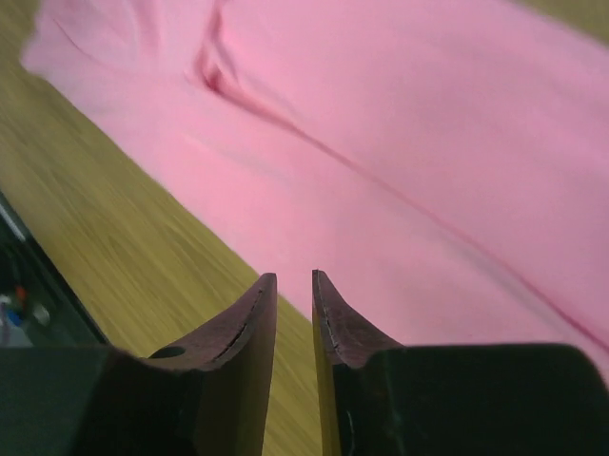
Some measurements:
* **depth at the spot at pixel (221, 161):** 30.3 centimeters.
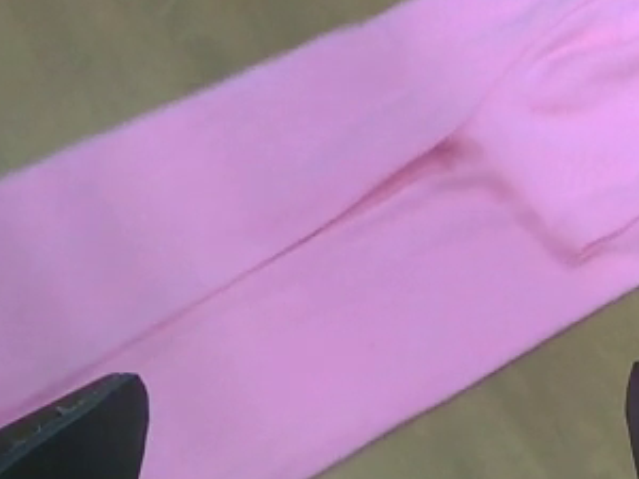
* **depth at the spot at pixel (512, 226):** 49.5 centimeters.
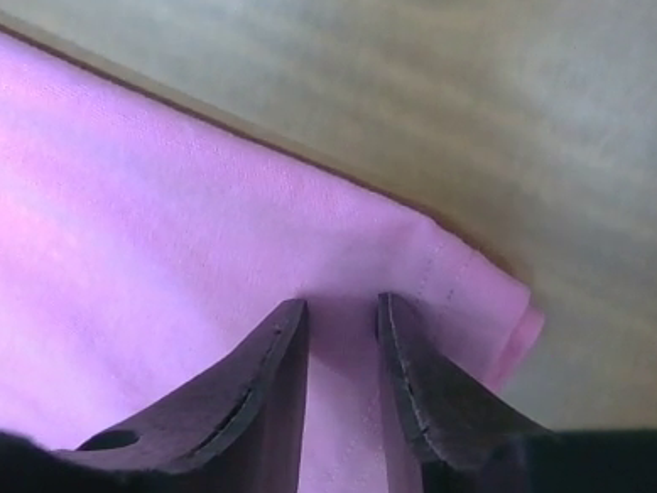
* **depth at the spot at pixel (196, 257):** 15.3 centimeters.
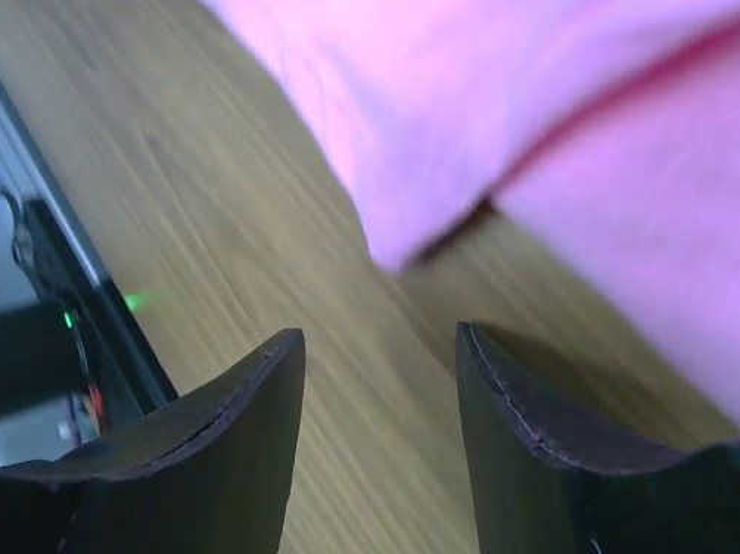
* **depth at the spot at pixel (202, 479):** 7.7 centimeters.
